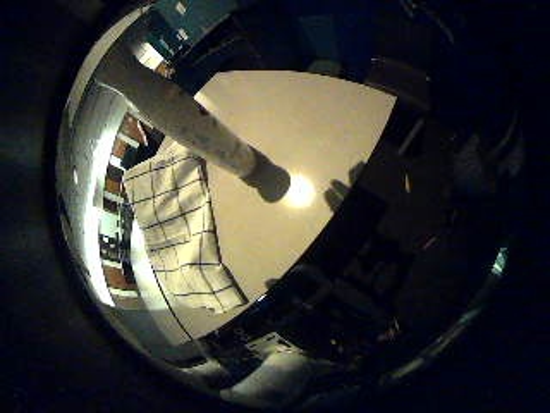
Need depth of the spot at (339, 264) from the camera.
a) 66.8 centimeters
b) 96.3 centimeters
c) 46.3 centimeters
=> a
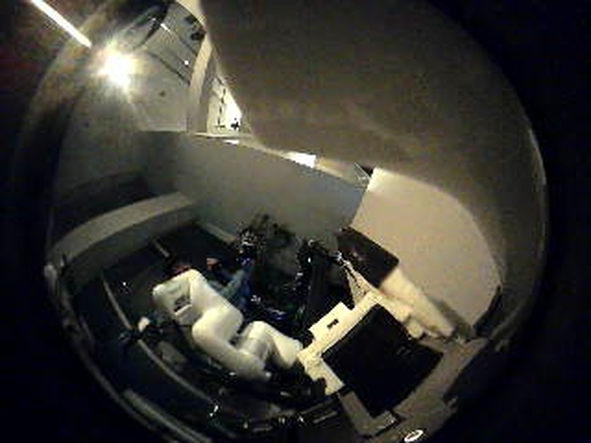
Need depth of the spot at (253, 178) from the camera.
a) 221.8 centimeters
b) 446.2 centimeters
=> a
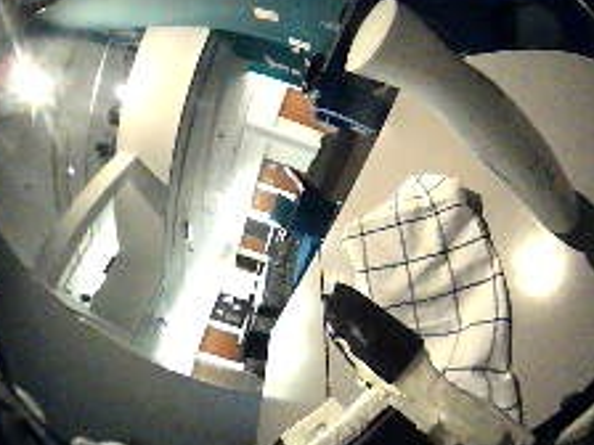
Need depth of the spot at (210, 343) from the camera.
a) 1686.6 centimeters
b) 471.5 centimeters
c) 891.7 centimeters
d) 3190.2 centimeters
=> b
